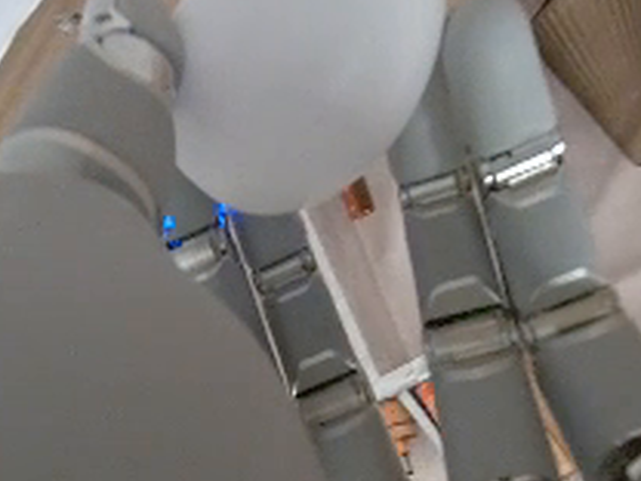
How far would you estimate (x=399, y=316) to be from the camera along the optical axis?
592 millimetres

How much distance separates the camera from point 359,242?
0.612 meters

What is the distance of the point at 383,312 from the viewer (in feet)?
1.974

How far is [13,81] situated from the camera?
358mm

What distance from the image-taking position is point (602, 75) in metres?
0.477

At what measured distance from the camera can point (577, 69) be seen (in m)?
0.488

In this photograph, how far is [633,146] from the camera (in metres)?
0.468

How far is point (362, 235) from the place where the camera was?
61.0cm
